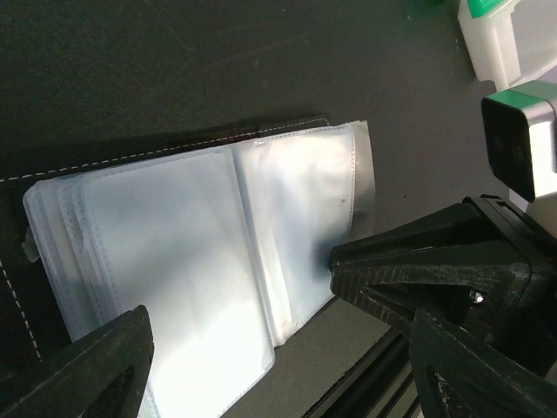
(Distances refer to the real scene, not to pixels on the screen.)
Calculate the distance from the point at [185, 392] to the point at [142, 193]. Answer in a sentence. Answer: Going straight from the point at [185, 392] to the point at [142, 193] covers 6.6 centimeters.
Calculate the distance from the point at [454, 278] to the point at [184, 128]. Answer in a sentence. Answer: Going straight from the point at [454, 278] to the point at [184, 128] covers 12.7 centimeters.
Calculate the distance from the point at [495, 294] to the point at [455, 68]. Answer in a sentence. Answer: Going straight from the point at [495, 294] to the point at [455, 68] covers 29.0 centimeters.
